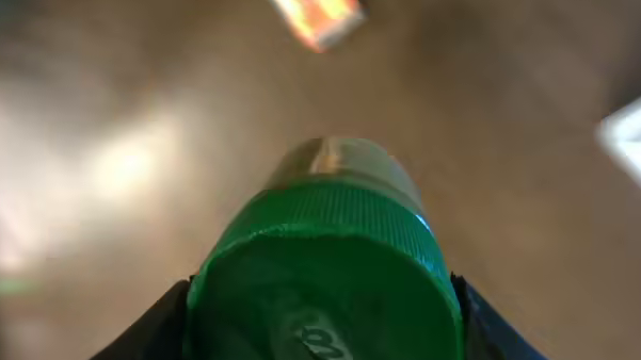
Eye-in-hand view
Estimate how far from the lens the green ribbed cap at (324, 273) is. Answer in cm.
7.4 centimeters.
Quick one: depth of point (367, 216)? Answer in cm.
7.8 centimeters.
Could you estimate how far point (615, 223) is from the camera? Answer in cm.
23.2 centimeters.
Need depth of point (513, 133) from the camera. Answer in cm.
25.7 centimeters.
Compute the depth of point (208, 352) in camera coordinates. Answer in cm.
8.0 centimeters.
